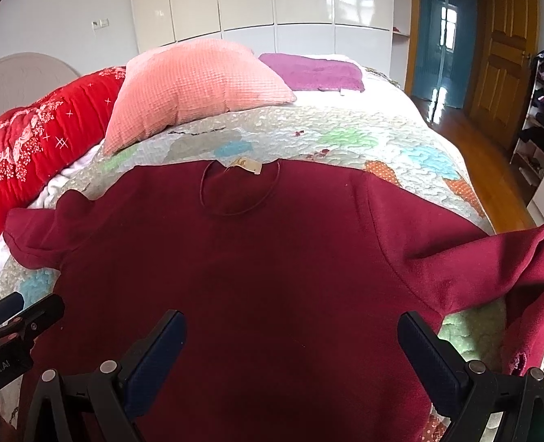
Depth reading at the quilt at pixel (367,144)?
0.339 meters.

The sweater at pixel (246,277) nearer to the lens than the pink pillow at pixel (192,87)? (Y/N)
Y.

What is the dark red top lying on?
It is lying on a patterned quilt on the bed.

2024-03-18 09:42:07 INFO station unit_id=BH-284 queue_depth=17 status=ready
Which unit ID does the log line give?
BH-284

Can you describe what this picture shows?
A dark red long-sleeved top is spread out on a bed with a patterned quilt and pillows, with black gripper fingers reaching in from the bottom of the view and an open wooden door in the background.

